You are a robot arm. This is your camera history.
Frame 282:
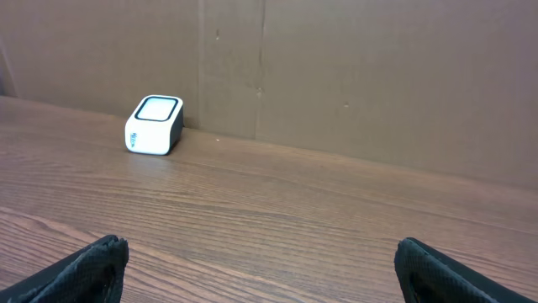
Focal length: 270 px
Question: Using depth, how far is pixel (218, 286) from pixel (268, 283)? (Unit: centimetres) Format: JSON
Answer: {"value_cm": 5.5}

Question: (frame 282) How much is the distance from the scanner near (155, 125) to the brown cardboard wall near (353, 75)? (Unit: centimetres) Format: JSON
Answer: {"value_cm": 41.1}

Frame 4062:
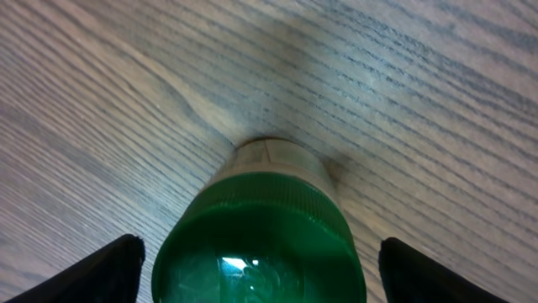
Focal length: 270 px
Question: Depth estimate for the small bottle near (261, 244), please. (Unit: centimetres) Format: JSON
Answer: {"value_cm": 7.8}

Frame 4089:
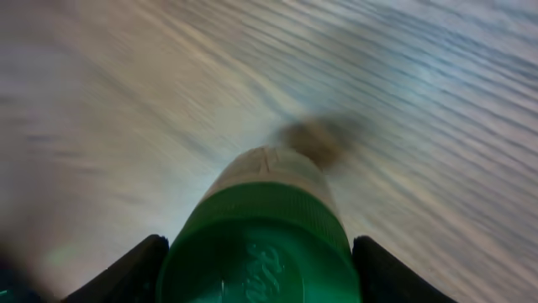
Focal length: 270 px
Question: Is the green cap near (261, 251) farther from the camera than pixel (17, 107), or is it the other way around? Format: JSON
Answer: {"value": "pixel (17, 107)"}

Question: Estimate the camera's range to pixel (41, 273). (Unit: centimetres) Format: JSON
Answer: {"value_cm": 33.6}

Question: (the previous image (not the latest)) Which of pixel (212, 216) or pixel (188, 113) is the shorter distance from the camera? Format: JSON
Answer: {"value": "pixel (212, 216)"}

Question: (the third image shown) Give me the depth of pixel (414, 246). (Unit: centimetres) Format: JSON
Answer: {"value_cm": 19.5}

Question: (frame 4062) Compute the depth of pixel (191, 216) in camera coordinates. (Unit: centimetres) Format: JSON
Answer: {"value_cm": 8.3}

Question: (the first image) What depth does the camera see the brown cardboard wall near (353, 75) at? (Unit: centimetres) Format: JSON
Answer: {"value_cm": 56.0}

